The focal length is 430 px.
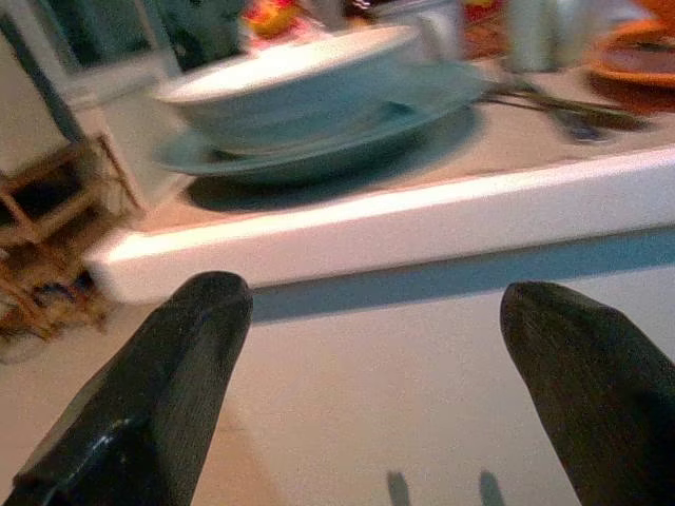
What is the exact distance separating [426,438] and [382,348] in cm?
11.9

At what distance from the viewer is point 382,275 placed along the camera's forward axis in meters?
0.258

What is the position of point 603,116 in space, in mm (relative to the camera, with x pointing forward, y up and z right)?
(251, 83, 154)

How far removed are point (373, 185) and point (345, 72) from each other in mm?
61

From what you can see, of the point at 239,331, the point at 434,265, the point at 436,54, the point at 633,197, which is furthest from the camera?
the point at 436,54

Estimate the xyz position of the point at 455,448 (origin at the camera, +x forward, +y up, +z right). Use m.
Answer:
(0.370, -0.167, 0.098)

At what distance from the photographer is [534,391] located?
90mm

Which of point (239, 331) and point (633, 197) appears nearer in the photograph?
point (239, 331)

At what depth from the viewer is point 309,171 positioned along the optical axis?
9.61 inches

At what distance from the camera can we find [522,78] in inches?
14.77

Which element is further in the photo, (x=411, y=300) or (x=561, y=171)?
(x=411, y=300)

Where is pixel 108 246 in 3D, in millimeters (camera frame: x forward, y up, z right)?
(252, 6, -138)

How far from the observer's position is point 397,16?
0.380m

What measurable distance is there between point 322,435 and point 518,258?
0.231 metres

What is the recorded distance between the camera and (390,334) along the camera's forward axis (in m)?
0.290

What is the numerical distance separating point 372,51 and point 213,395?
0.186m

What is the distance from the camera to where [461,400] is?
0.329 metres

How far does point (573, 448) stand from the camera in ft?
0.247

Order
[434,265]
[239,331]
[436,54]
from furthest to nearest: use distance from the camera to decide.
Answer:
[436,54] > [434,265] > [239,331]

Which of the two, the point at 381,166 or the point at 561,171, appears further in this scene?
the point at 381,166

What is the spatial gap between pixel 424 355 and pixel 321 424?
0.395ft

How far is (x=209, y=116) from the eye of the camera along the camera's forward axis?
0.736ft

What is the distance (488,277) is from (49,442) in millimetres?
237
